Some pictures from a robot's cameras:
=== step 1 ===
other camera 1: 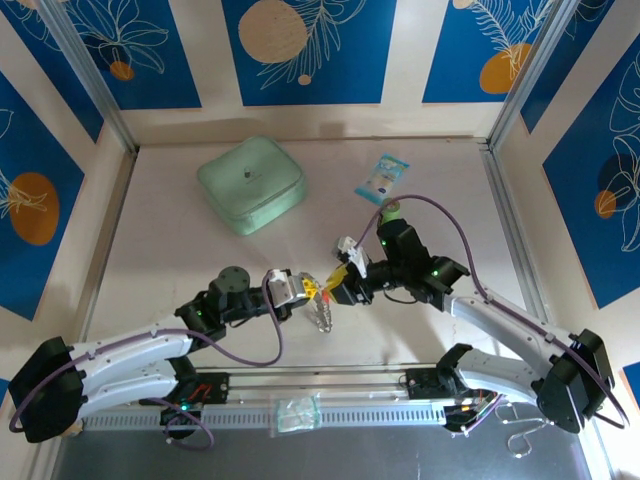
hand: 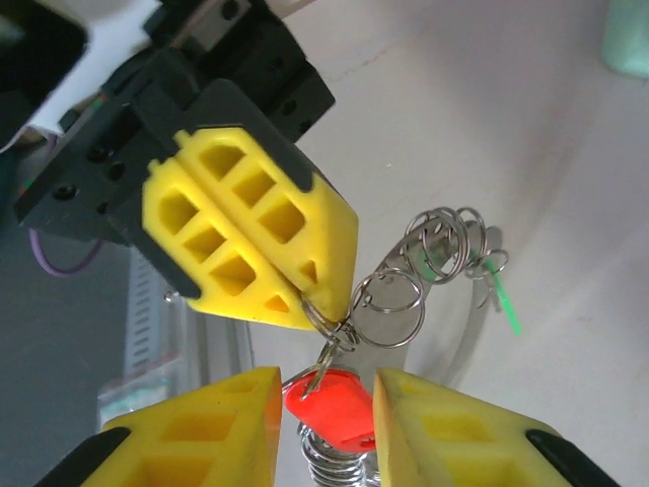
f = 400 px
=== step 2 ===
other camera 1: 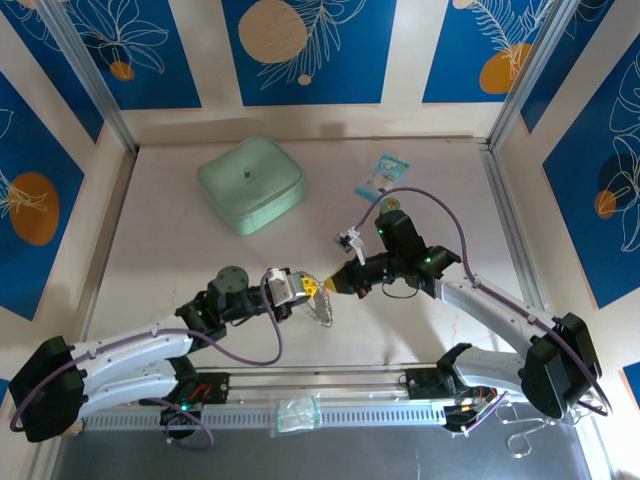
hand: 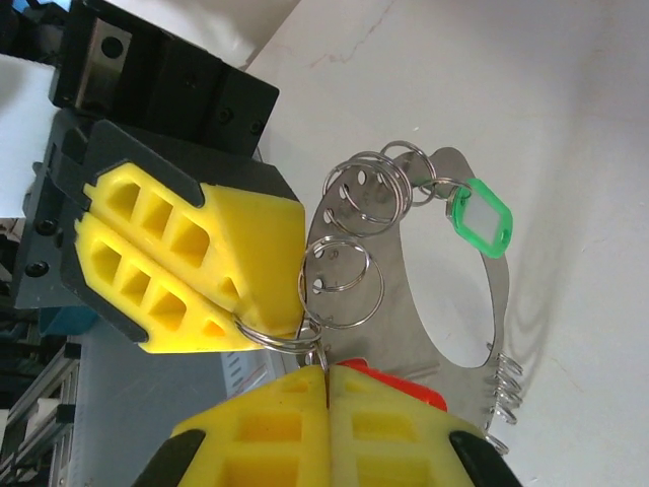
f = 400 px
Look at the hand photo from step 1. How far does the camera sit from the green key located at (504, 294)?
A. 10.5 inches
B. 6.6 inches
A
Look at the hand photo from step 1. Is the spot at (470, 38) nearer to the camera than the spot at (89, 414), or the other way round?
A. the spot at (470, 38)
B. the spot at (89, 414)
B
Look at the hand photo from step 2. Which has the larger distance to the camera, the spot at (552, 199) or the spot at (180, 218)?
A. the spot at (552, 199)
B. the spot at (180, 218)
A
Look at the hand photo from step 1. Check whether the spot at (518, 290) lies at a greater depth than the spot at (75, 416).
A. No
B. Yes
A
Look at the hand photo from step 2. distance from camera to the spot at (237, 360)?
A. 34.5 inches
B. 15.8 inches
B
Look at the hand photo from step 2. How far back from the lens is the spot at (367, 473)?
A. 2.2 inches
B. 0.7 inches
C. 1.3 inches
A
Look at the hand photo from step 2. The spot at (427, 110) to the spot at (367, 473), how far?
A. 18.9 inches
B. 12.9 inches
B
